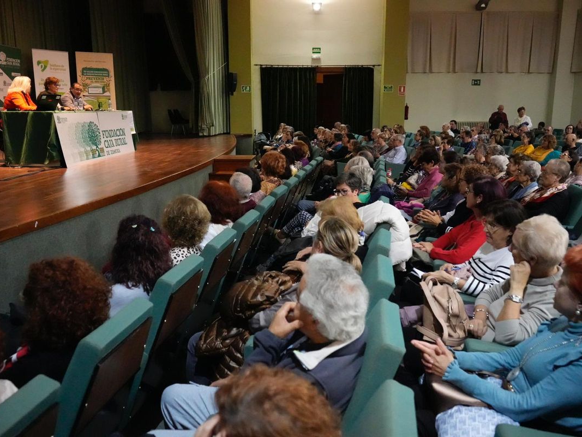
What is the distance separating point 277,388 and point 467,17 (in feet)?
48.7

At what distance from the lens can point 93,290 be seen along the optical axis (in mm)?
1648

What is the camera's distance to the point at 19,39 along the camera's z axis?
9563 mm

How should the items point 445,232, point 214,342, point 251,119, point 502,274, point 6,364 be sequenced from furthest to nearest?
point 251,119
point 445,232
point 502,274
point 214,342
point 6,364

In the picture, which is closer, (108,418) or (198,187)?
(108,418)

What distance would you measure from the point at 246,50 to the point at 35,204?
32.2 ft

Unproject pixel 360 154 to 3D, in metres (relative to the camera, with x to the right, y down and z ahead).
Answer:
(0.90, -0.83, 6.39)

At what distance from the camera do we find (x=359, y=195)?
4246mm

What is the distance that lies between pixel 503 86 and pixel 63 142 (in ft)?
40.8

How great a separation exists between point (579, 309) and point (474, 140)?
26.6 feet

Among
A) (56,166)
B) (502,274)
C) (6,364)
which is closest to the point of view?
(6,364)

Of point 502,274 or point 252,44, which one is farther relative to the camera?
point 252,44

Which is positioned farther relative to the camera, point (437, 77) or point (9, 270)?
point (437, 77)

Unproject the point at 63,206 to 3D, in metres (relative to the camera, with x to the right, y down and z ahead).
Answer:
(-1.53, -0.08, 3.35)

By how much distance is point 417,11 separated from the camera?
44.8 ft

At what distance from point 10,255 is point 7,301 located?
0.25 m

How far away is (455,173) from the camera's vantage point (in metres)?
4.24

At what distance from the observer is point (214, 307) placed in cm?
290

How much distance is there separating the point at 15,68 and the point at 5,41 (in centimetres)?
48

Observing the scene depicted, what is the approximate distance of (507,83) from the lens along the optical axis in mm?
14034

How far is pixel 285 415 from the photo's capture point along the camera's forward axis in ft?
2.69

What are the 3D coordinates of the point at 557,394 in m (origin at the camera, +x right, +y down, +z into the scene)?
(0.78, 0.51, 1.43)

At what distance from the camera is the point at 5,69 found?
29.8 feet
